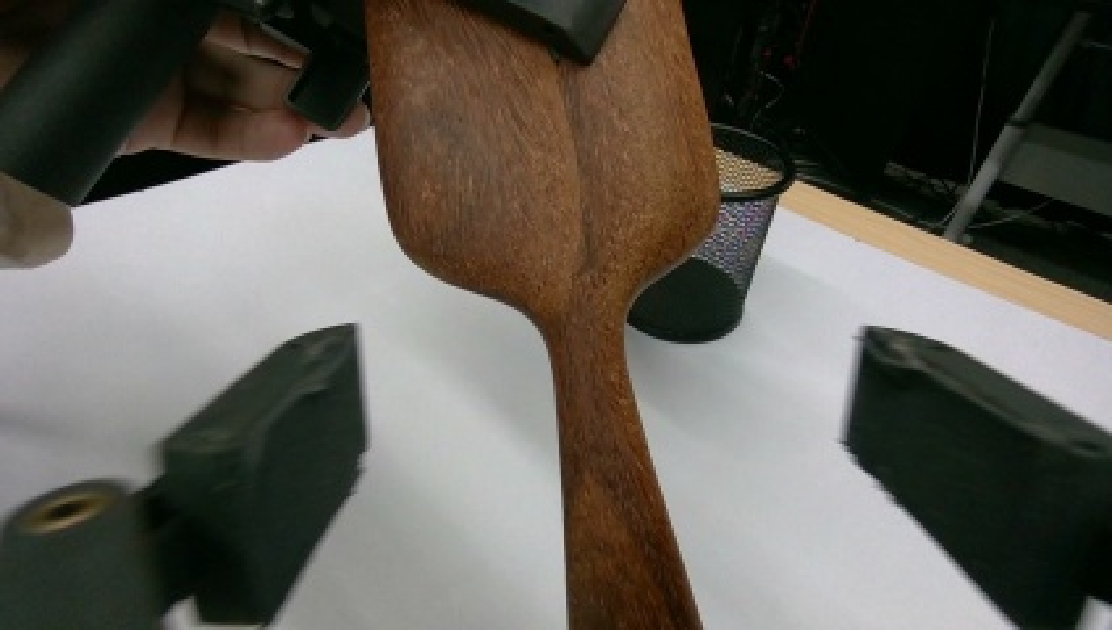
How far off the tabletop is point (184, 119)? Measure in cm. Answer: It's 14.9 centimeters up.
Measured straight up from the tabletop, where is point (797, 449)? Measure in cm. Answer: Its height is 0.0 centimeters.
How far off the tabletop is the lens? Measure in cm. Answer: It's 22.7 centimeters up.
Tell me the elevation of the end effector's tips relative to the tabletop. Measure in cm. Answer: The drop is 14.7 centimeters.
